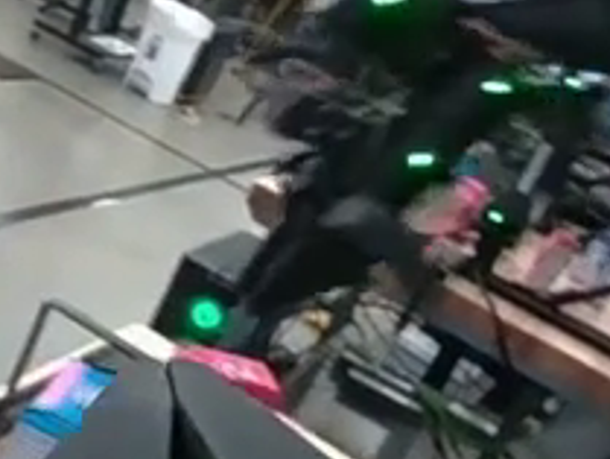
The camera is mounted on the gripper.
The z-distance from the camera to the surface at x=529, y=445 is 0.74 meters.
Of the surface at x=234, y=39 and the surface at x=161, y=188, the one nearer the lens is the surface at x=161, y=188.
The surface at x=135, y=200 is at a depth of 4.15 meters.
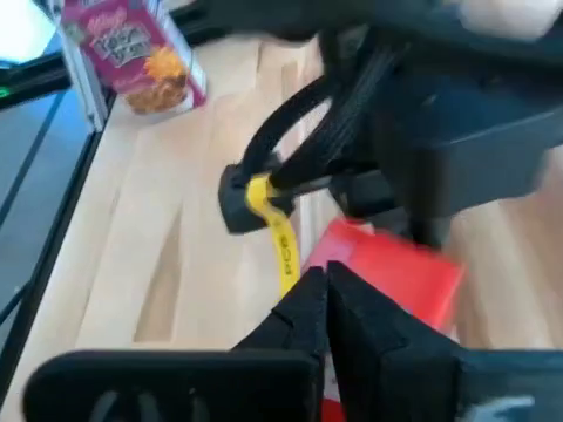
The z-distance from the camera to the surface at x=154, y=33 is 0.34 meters.
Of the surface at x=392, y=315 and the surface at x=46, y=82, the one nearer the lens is the surface at x=392, y=315.
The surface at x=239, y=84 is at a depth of 0.40 meters.
